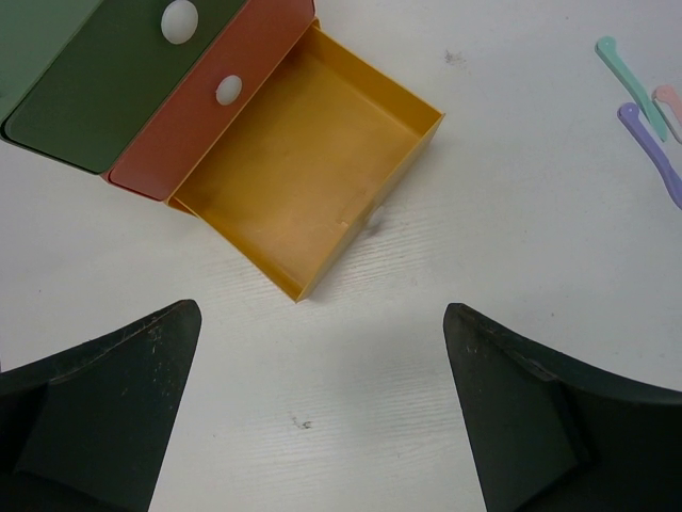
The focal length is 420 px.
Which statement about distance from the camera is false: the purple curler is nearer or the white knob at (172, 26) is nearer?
the purple curler is nearer
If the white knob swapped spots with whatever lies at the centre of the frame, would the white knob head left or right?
right
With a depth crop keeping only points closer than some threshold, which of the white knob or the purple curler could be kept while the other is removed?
the white knob
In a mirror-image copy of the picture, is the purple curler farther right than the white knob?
no
